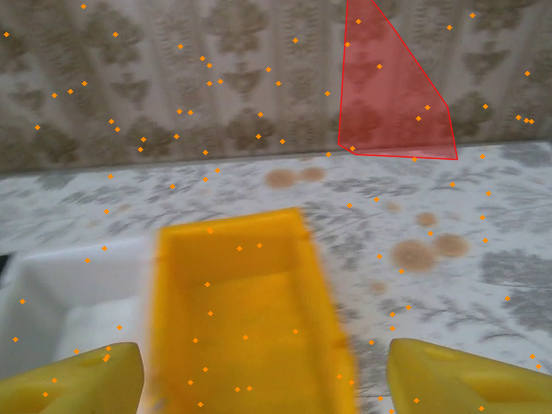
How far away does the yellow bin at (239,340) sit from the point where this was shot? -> Maybe 30.2 centimetres.
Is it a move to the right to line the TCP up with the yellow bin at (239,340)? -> No
